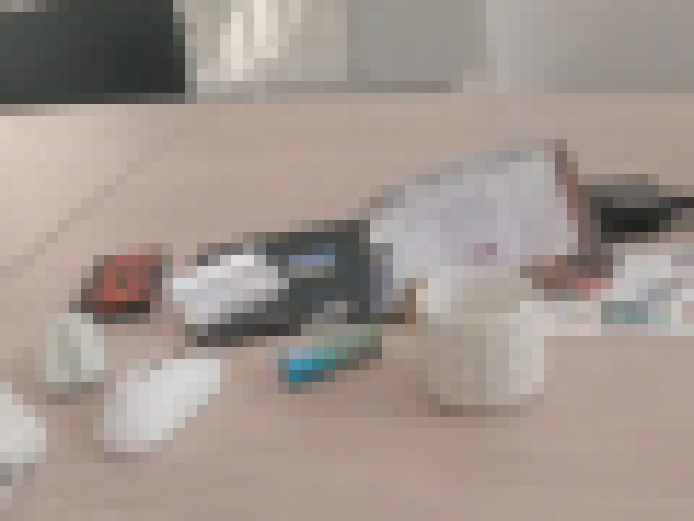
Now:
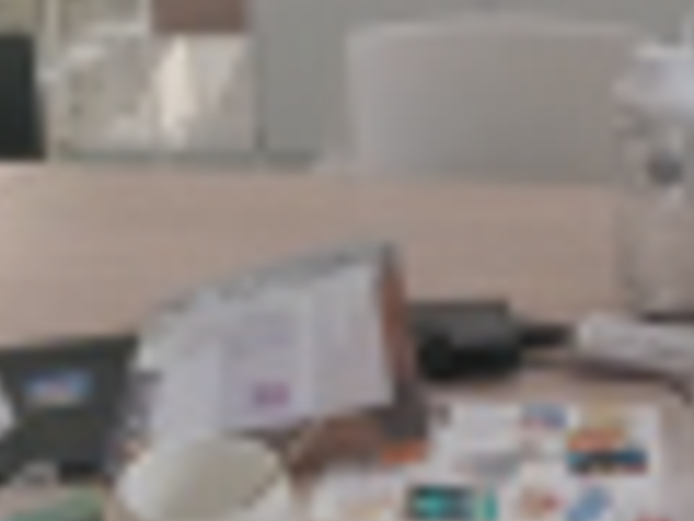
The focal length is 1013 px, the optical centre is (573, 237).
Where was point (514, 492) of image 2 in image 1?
[678, 305]
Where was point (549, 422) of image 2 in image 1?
out of view
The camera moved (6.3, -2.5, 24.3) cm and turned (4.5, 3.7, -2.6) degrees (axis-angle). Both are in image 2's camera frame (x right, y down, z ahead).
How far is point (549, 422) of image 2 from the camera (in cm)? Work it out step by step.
Same point in image 1: out of view, so can't triangulate
Depth by eye ≈ 65.0 cm
